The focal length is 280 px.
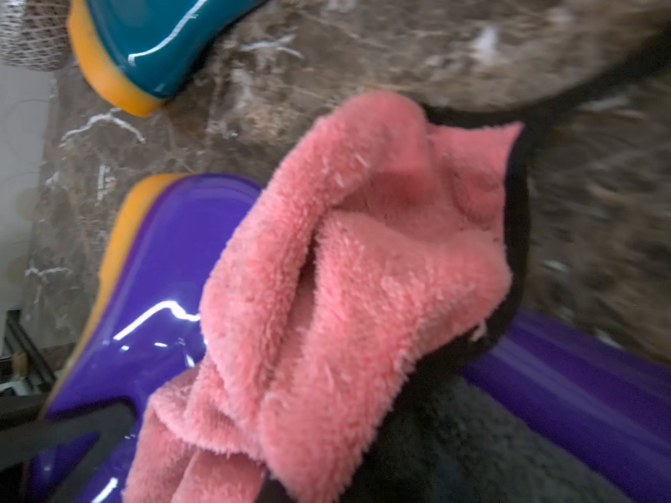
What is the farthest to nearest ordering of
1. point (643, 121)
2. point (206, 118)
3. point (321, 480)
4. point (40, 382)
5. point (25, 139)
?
point (25, 139) > point (40, 382) > point (206, 118) > point (643, 121) > point (321, 480)

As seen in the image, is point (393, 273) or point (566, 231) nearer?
point (393, 273)

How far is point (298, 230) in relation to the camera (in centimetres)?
7.4

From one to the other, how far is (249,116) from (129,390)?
0.17 m

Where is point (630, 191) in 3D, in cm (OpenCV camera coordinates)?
(10.0, -1.9, 10.4)

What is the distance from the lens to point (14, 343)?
41.5 centimetres

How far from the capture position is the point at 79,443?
0.454ft

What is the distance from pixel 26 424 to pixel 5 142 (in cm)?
51.7

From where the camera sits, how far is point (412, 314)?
68mm

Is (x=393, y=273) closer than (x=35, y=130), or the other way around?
(x=393, y=273)

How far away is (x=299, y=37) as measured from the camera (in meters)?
0.17

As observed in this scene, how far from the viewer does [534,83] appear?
0.12m

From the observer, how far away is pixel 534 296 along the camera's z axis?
0.375 ft

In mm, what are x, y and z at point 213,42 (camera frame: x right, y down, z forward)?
(-96, -152, 212)

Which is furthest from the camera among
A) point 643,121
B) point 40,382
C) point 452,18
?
point 40,382

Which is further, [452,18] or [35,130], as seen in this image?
[35,130]

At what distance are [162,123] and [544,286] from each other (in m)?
0.29

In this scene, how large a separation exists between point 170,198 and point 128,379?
92mm

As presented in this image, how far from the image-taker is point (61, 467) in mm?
137

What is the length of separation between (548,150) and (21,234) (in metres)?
0.70

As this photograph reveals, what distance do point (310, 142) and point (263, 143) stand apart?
4.55 inches

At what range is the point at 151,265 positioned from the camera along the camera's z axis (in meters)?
0.13

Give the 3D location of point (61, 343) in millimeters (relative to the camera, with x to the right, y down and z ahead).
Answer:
(-347, 109, 330)
